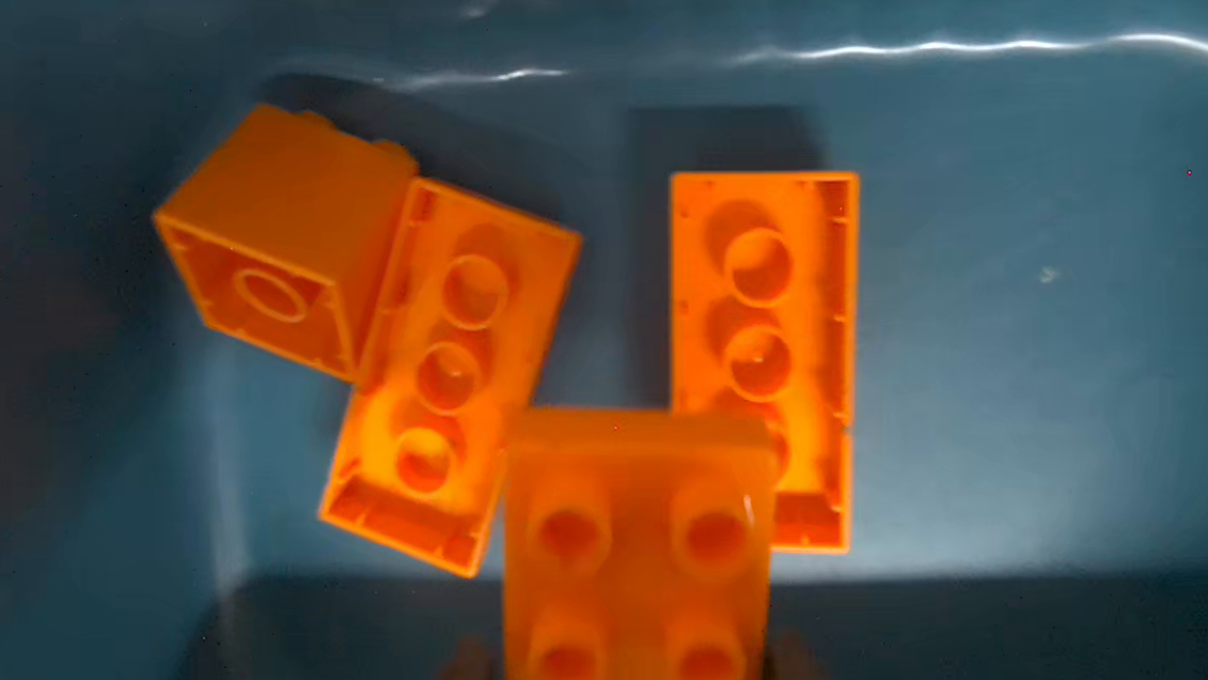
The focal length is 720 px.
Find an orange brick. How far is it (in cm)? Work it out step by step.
Location: (639, 494)
Edges: (505, 660), (759, 668)
Size in the image = √((759 - 505)² + (668 - 660)²) = 254 px
Physical size ≈ 3.0 cm
Distance = focal length × physical size / size in the image = 720 × 3.0 / 254 = 8.5 cm
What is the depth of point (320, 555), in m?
0.151
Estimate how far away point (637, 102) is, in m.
0.137
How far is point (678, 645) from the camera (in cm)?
8.1
